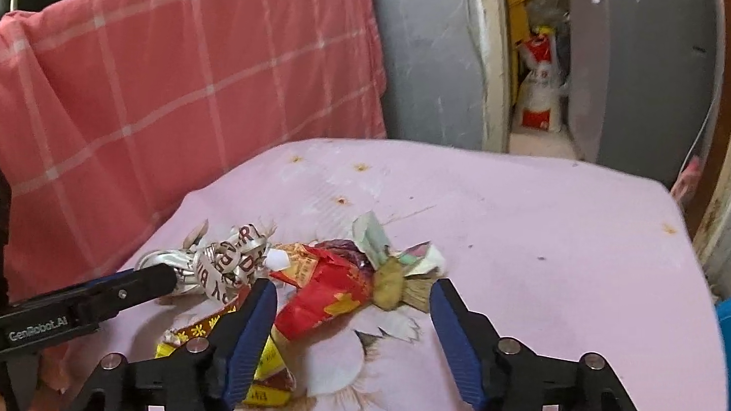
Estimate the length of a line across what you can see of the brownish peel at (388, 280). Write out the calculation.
Real size ≈ 2.9 cm
Edges: (384, 310), (393, 256)
Size in the image = √((393 - 384)² + (310 - 256)²) = 55 px
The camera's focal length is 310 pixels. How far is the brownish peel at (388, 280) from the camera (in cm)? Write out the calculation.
Distance from the camera = focal length × real size / size in the image = 310 × 2.9 / 55 = 16.3 cm
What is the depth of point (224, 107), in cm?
31.7
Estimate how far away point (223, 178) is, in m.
0.315
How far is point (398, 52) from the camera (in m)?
0.613
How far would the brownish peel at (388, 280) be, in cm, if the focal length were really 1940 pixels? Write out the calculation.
Distance from the camera = focal length × real size / size in the image = 1940 × 2.9 / 55 = 102.3 cm
